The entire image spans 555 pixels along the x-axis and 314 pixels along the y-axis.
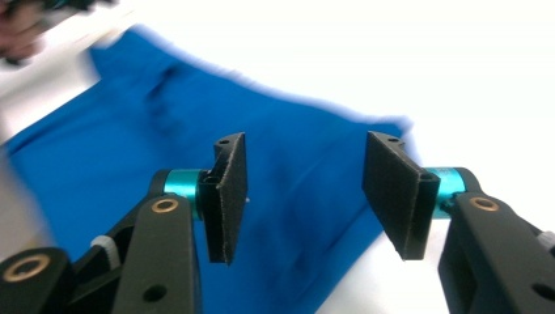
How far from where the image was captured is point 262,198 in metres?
0.19

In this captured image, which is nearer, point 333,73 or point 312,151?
point 312,151

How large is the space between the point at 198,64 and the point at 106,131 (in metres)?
0.11

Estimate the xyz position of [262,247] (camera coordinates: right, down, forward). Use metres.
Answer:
(-0.009, 0.054, 0.168)

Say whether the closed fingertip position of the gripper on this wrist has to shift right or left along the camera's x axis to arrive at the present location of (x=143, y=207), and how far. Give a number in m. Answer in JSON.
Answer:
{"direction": "left", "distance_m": 0.041}

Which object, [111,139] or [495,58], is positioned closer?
[495,58]

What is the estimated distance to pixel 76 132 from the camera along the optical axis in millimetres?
272

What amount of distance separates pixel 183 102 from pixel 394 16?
0.21 m

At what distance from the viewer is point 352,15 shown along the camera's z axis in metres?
0.29

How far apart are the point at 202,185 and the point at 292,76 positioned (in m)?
0.19

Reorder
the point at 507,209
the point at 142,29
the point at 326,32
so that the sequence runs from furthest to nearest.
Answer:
1. the point at 142,29
2. the point at 326,32
3. the point at 507,209

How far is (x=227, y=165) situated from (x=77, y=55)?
0.43m

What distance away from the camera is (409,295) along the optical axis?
0.13m

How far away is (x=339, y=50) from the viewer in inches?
9.91

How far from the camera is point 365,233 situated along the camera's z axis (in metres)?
0.16

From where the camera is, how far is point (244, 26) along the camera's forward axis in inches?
12.80

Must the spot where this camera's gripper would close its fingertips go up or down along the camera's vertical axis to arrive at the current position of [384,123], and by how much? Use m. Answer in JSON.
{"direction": "up", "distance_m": 0.028}

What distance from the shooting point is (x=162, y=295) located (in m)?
0.05

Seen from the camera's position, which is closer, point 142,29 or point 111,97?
point 111,97

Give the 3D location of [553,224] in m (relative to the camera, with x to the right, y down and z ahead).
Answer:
(0.125, 0.031, 0.129)

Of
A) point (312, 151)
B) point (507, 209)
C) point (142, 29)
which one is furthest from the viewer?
point (142, 29)

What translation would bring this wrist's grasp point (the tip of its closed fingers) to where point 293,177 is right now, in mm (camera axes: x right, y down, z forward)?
(2, 7, 75)

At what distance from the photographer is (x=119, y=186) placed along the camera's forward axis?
215 millimetres

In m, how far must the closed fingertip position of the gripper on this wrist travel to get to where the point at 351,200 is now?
0.07

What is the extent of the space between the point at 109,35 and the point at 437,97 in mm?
439

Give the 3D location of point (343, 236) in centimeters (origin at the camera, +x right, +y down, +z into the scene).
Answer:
(3.7, 4.5, 16.0)

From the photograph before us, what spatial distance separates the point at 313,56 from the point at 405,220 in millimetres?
205
